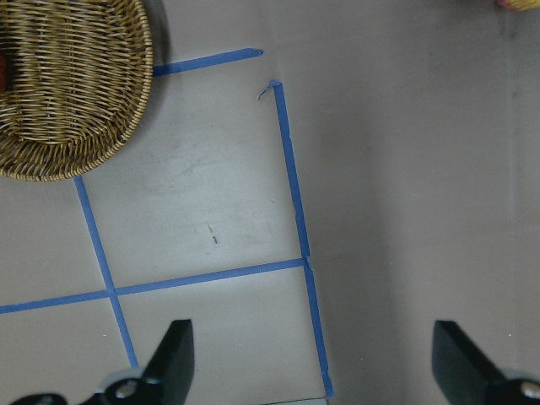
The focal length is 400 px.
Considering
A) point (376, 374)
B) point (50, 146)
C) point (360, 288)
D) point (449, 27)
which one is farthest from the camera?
point (376, 374)

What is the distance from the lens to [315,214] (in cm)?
45.1

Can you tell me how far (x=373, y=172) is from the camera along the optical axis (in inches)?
17.20

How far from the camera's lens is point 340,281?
473 mm

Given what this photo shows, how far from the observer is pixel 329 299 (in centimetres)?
48.0

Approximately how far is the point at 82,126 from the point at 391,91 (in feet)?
1.079

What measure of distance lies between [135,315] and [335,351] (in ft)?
0.835

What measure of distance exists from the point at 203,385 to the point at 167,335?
44.2cm

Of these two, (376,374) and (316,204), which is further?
(376,374)

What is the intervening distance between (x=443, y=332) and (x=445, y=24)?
368mm

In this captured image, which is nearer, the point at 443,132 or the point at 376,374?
the point at 443,132

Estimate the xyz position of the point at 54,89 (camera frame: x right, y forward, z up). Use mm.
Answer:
(-232, 409, 116)

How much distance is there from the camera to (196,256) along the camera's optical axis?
46.6cm

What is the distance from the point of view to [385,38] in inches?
15.73

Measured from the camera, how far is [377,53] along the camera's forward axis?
40.4 centimetres

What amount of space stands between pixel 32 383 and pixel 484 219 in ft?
1.992

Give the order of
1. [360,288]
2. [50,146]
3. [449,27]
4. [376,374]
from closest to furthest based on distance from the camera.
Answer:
[449,27], [50,146], [360,288], [376,374]

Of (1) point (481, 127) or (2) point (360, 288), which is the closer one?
(1) point (481, 127)

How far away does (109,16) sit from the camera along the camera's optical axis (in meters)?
0.391

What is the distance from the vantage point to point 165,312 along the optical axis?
48.7 cm

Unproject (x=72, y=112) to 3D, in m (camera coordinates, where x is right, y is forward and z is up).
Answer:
(-0.214, 0.413, 0.093)

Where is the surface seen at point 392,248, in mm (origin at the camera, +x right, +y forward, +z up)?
(135, 461, -55)

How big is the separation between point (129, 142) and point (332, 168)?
8.83 inches
